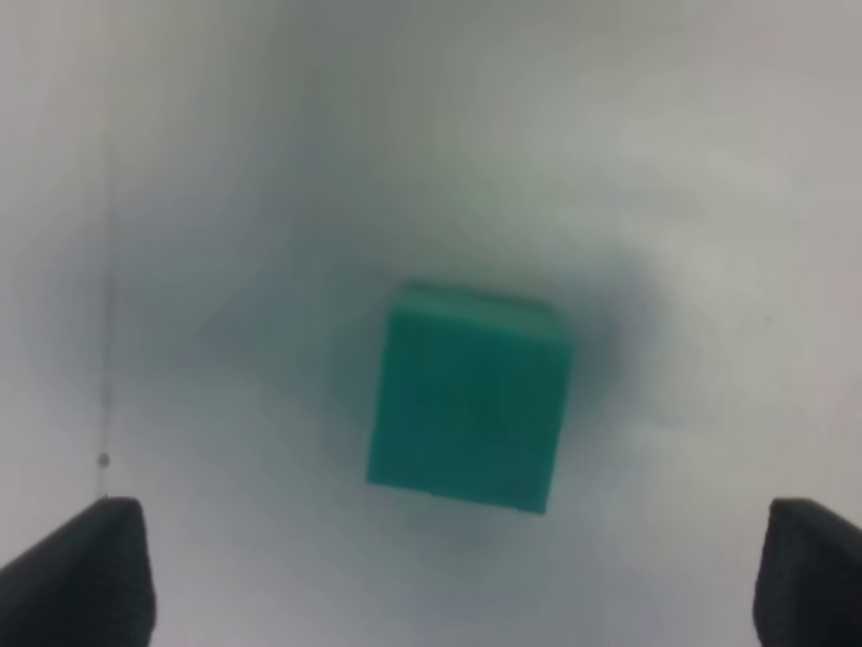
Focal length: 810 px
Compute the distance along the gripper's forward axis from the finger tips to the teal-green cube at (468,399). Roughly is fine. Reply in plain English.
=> 62mm forward.
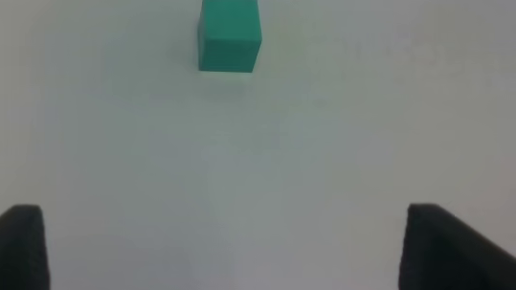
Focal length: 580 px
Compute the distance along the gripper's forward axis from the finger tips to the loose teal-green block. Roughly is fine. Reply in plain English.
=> 275mm forward.
